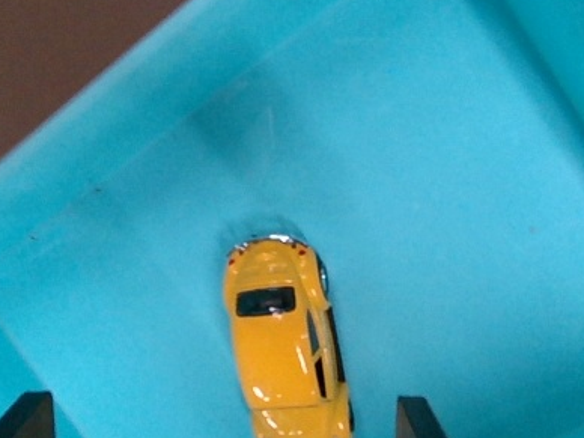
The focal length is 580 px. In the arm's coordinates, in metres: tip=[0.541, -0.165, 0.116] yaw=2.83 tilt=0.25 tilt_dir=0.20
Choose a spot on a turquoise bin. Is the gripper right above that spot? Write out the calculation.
Turquoise bin: at (566, 208)
Going straight down, the gripper lands at: (279, 302)
Error right in the image ≈ 0.114 m
Error up in the image ≈ 0.034 m
Image right, in the arm's axes = (cos(yaw), sin(yaw)) = (cos(2.83), sin(2.83)) = (-0.952, 0.307)
Image up, in the arm's axes = (-sin(yaw), cos(yaw)) = (-0.307, -0.952)
Move = error right × image right + error up × image up = 0.114 × (-0.952, 0.307) + 0.034 × (-0.307, -0.952) = (-0.119, 0.003) m
Target = tip + move = (0.541, -0.165) + (-0.119, 0.003) = (0.422, -0.162) m
Length of the move = √((-0.119)² + 0.003²) = 0.119 m
Lined up (within 0.02 m)? 0.119 ≥ 0.02, so no
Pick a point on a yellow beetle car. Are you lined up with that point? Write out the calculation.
Yellow beetle car: at (288, 346)
Going straight down, the gripper lands at: (279, 302)
Error right in the image ≈ 0.004 m
Error up in the image ≈ -0.019 m
Image right, in the arm's axes = (cos(yaw), sin(yaw)) = (cos(2.83), sin(2.83)) = (-0.952, 0.307)
Image up, in the arm's axes = (-sin(yaw), cos(yaw)) = (-0.307, -0.952)
Move = error right × image right + error up × image up = 0.004 × (-0.952, 0.307) + (-0.019) × (-0.307, -0.952) = (0.002, 0.019) m
Target = tip + move = (0.541, -0.165) + (0.002, 0.019) = (0.543, -0.146) m
Length of the move = √(0.002² + 0.019²) = 0.019 m
Lined up (within 0.02 m)? 0.019 < 0.02, so yes
